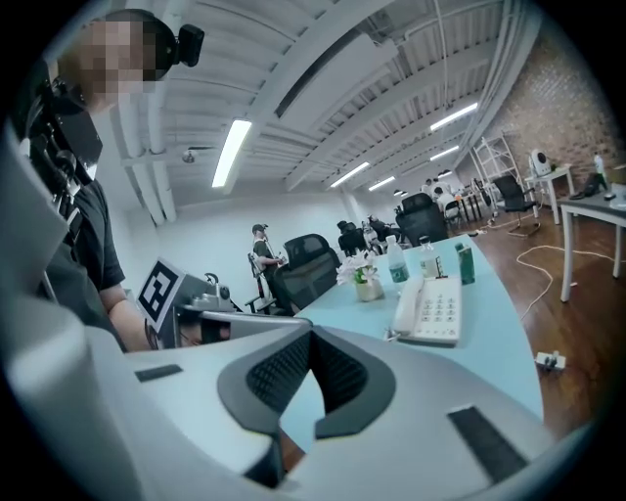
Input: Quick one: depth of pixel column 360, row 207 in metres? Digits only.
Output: 4.78
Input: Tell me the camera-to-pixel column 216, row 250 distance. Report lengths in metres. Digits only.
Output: 2.46
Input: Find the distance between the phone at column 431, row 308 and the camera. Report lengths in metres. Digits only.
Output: 0.29
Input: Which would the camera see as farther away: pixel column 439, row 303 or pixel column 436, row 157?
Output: pixel column 436, row 157
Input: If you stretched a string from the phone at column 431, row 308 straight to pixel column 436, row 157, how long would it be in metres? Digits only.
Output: 6.14
